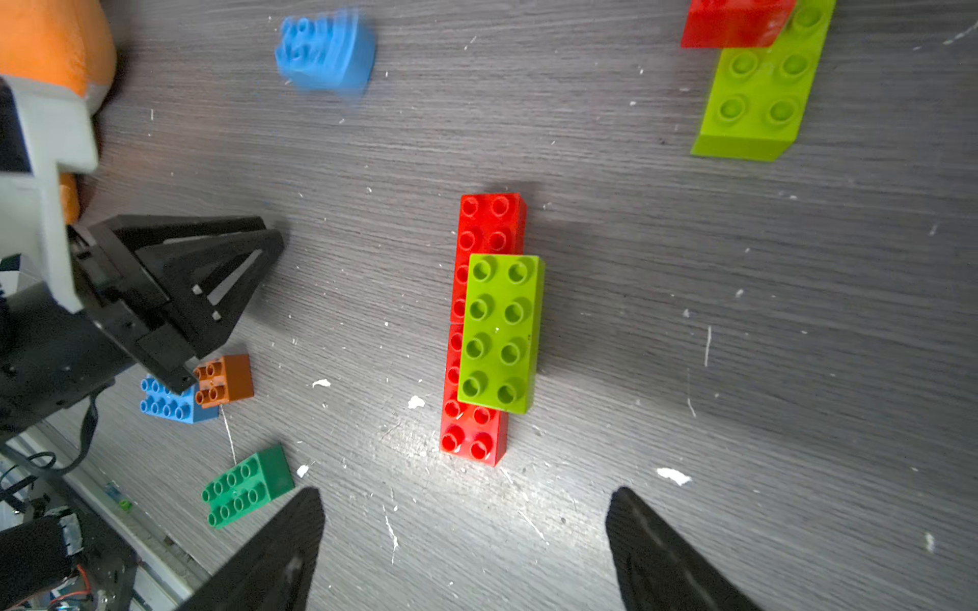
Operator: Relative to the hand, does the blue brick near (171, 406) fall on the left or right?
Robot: left
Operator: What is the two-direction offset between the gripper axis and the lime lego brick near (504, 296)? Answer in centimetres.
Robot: 1.3cm right and 2.5cm up
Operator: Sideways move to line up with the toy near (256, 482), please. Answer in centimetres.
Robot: 14.9cm left
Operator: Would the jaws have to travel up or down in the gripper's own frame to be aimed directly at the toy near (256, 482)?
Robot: down
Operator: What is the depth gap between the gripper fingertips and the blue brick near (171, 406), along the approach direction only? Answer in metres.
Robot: 0.145m
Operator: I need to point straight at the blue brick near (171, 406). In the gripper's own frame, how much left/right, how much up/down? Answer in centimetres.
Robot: 23.9cm left and 9.8cm down
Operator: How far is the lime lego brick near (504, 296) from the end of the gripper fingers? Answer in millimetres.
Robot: 79mm
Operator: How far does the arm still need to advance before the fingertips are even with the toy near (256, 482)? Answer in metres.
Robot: 0.097m
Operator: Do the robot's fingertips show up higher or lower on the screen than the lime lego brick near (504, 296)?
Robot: lower
